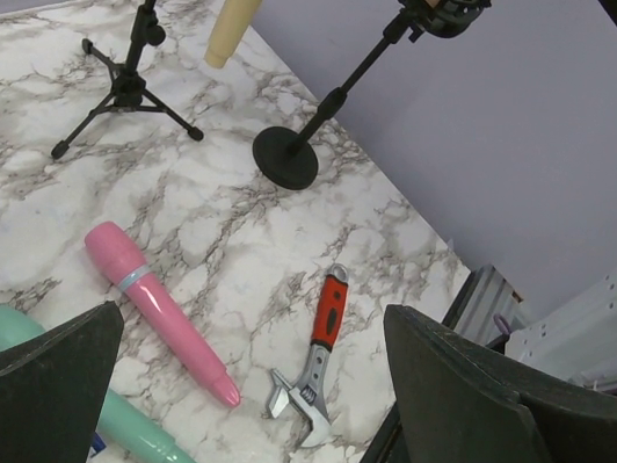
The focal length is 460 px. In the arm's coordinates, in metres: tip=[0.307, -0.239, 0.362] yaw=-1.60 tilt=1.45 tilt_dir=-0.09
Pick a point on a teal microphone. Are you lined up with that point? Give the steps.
Teal microphone: at (5, 327)
Going straight down, the gripper lands at: (93, 459)
Gap right in the picture ≈ -0.098 m
Gap up in the picture ≈ 0.091 m
Picture right, in the arm's axes = (cos(yaw), sin(yaw)) = (cos(-1.60), sin(-1.60)) = (-0.029, -1.000)
Picture up, in the arm's axes = (-sin(yaw), cos(yaw)) = (1.000, -0.029)
Move = gap right * picture right + gap up * picture up = -0.098 * (-0.029, -1.000) + 0.091 * (1.000, -0.029) = (0.094, 0.095) m
Target = tip + move = (0.307, -0.239) + (0.094, 0.095) = (0.401, -0.144) m
Length of the move = sqrt(0.094^2 + 0.095^2) = 0.134 m
Lined up (within 0.02 m)? 0.134 >= 0.02, so no
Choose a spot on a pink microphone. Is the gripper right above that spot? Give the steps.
Pink microphone: at (115, 254)
Going straight down, the gripper lands at: (93, 459)
Gap right in the picture ≈ -0.023 m, after correcting for the viewing angle (in raw pixels, the point is right of the landing spot)
Gap up in the picture ≈ 0.184 m
Picture right, in the arm's axes = (cos(yaw), sin(yaw)) = (cos(-1.60), sin(-1.60)) = (-0.029, -1.000)
Picture up, in the arm's axes = (-sin(yaw), cos(yaw)) = (1.000, -0.029)
Move = gap right * picture right + gap up * picture up = -0.023 * (-0.029, -1.000) + 0.184 * (1.000, -0.029) = (0.185, 0.018) m
Target = tip + move = (0.307, -0.239) + (0.185, 0.018) = (0.492, -0.221) m
Length of the move = sqrt(0.185^2 + 0.018^2) = 0.186 m
Lined up (within 0.02 m)? 0.186 >= 0.02, so no
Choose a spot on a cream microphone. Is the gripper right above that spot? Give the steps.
Cream microphone: at (233, 26)
Going straight down, the gripper lands at: (93, 459)
Gap right in the picture ≈ 0.029 m
Gap up in the picture ≈ 0.394 m
Picture right, in the arm's axes = (cos(yaw), sin(yaw)) = (cos(-1.60), sin(-1.60)) = (-0.029, -1.000)
Picture up, in the arm's axes = (-sin(yaw), cos(yaw)) = (1.000, -0.029)
Move = gap right * picture right + gap up * picture up = 0.029 * (-0.029, -1.000) + 0.394 * (1.000, -0.029) = (0.393, -0.040) m
Target = tip + move = (0.307, -0.239) + (0.393, -0.040) = (0.700, -0.279) m
Length of the move = sqrt(0.393^2 + (-0.040)^2) = 0.395 m
Lined up (within 0.02 m)? 0.395 >= 0.02, so no
